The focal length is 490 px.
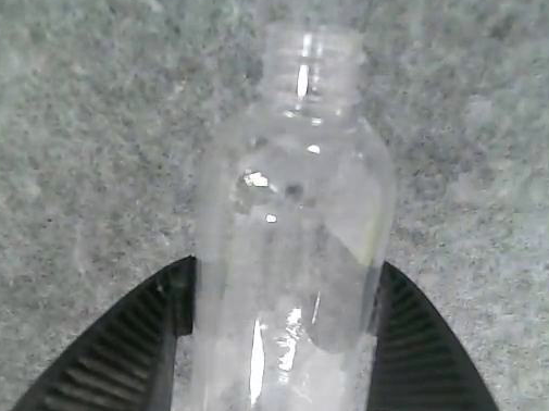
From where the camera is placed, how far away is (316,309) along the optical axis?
14.8 cm

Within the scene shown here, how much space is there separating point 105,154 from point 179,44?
37 mm

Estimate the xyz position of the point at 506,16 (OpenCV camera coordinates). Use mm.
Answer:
(62, -51, 135)

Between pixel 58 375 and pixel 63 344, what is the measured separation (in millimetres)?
81

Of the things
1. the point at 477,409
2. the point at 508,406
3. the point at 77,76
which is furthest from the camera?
the point at 508,406

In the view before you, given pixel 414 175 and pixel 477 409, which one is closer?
pixel 477 409

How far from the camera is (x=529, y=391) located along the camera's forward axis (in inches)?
7.48

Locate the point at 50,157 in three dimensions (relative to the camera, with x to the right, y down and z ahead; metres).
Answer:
(-0.063, -0.014, 0.135)

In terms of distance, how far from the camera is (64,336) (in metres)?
0.16

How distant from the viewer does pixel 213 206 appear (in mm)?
137

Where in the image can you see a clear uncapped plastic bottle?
[289,262]

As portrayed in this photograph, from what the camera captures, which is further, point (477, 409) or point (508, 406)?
point (508, 406)

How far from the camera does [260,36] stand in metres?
0.13

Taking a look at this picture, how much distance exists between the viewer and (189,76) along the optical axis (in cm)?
13.1

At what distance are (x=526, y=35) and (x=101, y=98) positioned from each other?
117 millimetres

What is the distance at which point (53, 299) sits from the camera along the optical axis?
0.499ft

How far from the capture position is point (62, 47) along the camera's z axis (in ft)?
0.41
